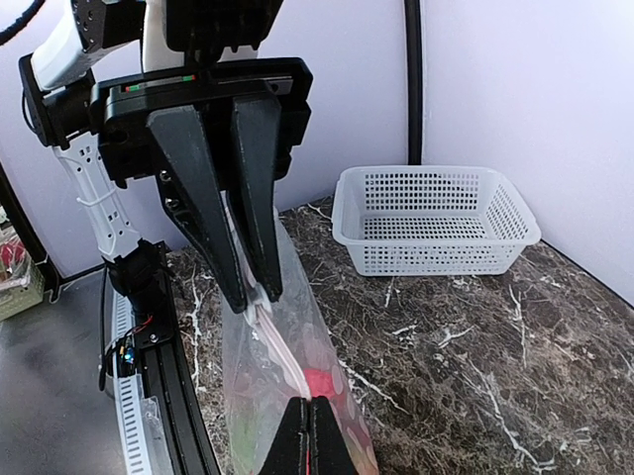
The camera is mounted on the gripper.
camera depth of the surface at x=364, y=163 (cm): 89.6
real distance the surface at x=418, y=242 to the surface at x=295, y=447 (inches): 17.8
